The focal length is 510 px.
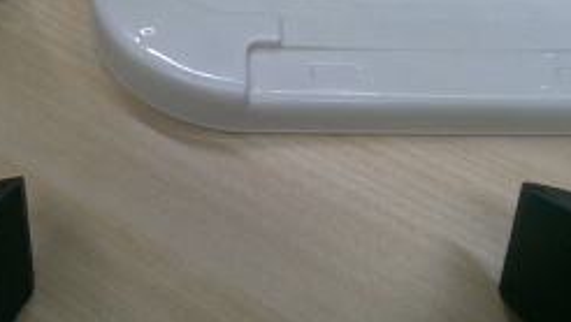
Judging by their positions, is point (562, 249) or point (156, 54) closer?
point (562, 249)

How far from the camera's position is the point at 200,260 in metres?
0.098

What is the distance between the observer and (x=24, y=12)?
12.2 cm

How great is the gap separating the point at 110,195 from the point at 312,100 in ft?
0.153

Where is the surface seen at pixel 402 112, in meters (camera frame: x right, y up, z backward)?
(0.024, 0.010, -0.111)

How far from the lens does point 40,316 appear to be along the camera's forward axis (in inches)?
3.52

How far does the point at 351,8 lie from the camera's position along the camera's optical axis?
12.5 centimetres

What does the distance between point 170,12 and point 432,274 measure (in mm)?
78

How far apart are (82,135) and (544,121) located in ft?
0.331

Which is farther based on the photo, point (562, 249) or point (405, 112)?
point (405, 112)

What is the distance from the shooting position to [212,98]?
105mm

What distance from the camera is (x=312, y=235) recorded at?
0.104 meters

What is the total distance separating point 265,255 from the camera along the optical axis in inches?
3.97

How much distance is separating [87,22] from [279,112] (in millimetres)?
57

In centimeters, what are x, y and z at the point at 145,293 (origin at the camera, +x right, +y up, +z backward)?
(-2.7, -2.5, -9.4)

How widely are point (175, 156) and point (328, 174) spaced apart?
3.3 cm

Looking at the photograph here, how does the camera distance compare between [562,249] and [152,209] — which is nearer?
[562,249]

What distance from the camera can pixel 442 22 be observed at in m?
0.124

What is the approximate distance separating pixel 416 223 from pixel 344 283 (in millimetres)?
20

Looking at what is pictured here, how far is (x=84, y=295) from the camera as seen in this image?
9.2 centimetres

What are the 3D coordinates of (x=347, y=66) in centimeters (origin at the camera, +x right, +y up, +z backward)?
(1.3, 2.1, -11.2)
